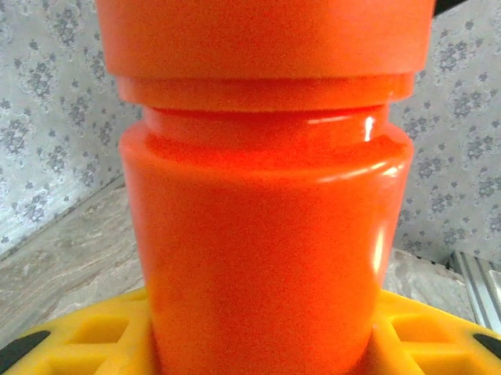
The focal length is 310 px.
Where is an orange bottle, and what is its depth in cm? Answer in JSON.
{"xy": [267, 162], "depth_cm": 4.5}
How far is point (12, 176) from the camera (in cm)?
43.3
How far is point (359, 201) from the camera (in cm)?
4.6
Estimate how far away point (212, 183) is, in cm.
4.4
